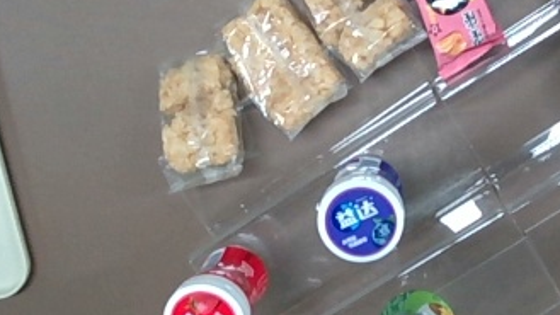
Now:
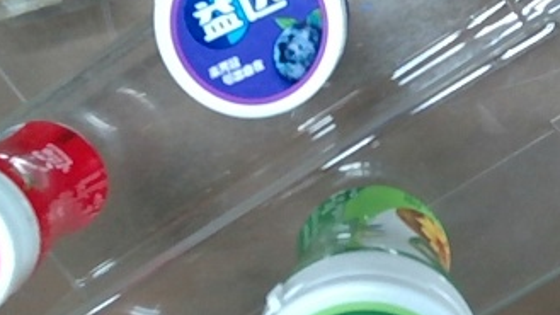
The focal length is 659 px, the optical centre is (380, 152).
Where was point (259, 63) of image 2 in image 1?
[365, 238]
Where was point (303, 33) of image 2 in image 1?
[385, 225]
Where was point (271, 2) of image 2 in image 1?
[371, 212]
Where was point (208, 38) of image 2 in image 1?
[342, 227]
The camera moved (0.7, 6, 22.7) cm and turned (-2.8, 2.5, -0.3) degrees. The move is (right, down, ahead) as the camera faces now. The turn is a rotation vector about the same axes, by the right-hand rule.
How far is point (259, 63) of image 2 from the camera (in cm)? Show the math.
Same point in image 1: (365, 238)
Lens distortion: small
Without the rotation = (365, 238) rotated by (2.8, -2.5, 0.3) degrees = (336, 205)
Disparity in y = 205 - 63 = 142 px
Pixels from centre = 205 - 152 = 53 px
Depth = (focal length × move down - pixels from centre × move ahead) / disparity = (659 × 6 - 53 × 22.7) / 142 = (3954 - 1203.1) / 142 = 2750.9 / 142 = 19.4 cm
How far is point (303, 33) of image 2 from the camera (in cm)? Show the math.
Same point in image 1: (385, 225)
Lens distortion: small
Without the rotation = (385, 225) rotated by (2.8, -2.5, 0.3) degrees = (356, 193)
Disparity in y = 193 - 33 = 160 px
Pixels from centre = 193 - 152 = 41 px
Depth = (focal length × move down - pixels from centre × move ahead) / disparity = (659 × 6 - 41 × 22.7) / 160 = (3954 - 930.7) / 160 = 3023.3 / 160 = 18.9 cm
